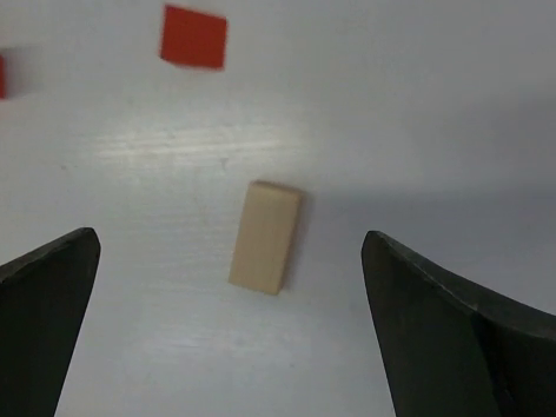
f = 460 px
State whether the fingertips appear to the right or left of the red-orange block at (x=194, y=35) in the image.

right

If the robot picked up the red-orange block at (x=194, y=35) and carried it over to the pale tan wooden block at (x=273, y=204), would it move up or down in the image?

down

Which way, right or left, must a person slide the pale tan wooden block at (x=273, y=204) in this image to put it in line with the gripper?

left

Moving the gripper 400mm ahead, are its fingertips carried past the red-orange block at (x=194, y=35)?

yep

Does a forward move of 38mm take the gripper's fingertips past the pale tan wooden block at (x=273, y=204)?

nope

